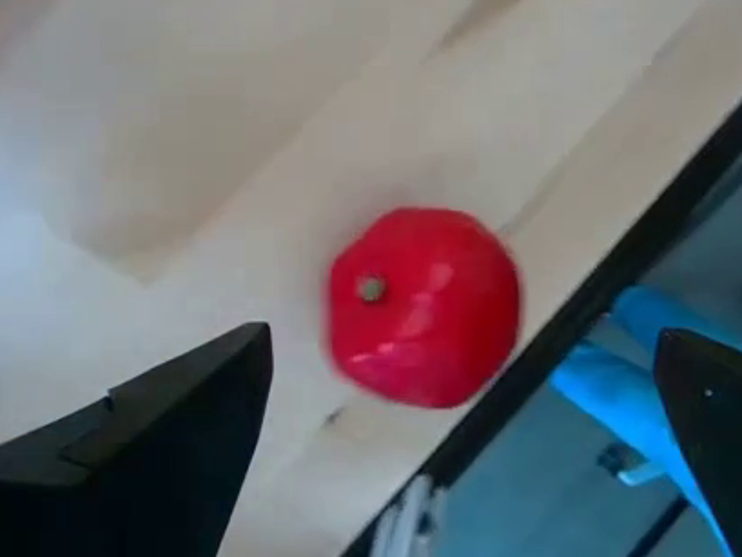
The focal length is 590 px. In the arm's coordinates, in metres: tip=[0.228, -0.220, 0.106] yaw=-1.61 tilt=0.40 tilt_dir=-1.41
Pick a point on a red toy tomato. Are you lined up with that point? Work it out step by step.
Red toy tomato: pixel (425, 282)
Going straight down, the gripper lands at: (342, 237)
Error right in the image: about 0.015 m
Error up in the image: about -0.006 m
Image right, in the arm's axes = (cos(yaw), sin(yaw)) = (cos(-1.61), sin(-1.61)) = (-0.039, -0.999)
Image up, in the arm's axes = (-sin(yaw), cos(yaw)) = (0.999, -0.039)
Move = error right * image right + error up * image up = 0.015 * (-0.039, -0.999) + (-0.006) * (0.999, -0.039) = (-0.007, -0.015) m
Goal = tip + move = (0.228, -0.220) + (-0.007, -0.015) = (0.221, -0.235) m
Distance to move = sqrt((-0.007)^2 + (-0.015)^2) = 0.017 m
Lined up (within 0.02 m)? 0.017 < 0.02, so yes
